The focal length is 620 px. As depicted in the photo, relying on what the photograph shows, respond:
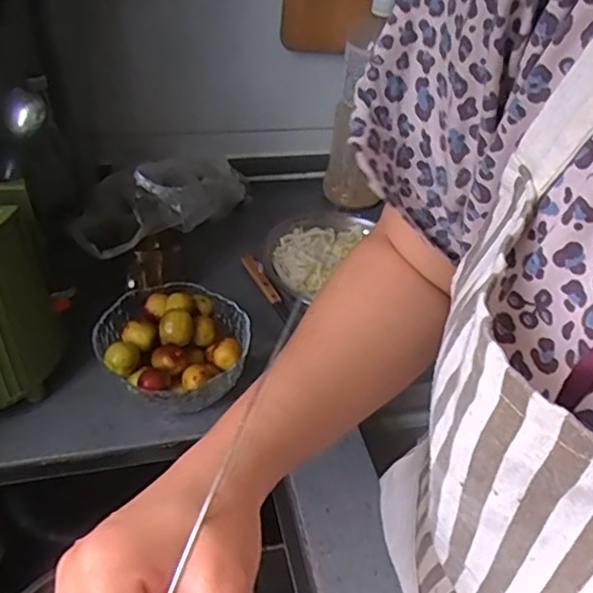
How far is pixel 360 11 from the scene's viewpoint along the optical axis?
863mm

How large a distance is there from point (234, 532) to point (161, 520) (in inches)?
1.12

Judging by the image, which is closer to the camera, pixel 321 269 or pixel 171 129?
pixel 321 269

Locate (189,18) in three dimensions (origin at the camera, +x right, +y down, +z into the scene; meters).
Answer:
(-0.189, -0.494, 1.096)

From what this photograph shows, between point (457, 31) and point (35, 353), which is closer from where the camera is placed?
point (457, 31)

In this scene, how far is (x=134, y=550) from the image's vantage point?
217mm

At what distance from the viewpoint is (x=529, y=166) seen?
0.728 ft

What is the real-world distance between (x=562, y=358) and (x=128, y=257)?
22.86 inches

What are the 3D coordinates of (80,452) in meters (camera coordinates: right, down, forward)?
(-0.210, 0.152, 0.603)

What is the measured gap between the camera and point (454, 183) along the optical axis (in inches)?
11.83

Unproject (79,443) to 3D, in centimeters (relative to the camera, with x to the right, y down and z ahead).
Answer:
(-21.4, 14.5, 60.8)

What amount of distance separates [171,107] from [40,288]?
0.57m

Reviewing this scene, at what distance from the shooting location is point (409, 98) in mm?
312

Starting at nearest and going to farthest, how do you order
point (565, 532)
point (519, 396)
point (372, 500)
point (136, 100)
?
point (519, 396)
point (565, 532)
point (372, 500)
point (136, 100)

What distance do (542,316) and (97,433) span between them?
1.695 ft

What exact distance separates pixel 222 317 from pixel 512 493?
0.54 m

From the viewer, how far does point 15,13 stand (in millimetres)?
675

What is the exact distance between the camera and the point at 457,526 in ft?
0.83

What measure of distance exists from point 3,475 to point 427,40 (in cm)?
52.8

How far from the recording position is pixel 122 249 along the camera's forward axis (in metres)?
0.70

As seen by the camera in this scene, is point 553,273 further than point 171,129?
No

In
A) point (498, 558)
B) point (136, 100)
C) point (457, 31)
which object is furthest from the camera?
point (136, 100)

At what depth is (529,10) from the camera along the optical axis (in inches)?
8.66
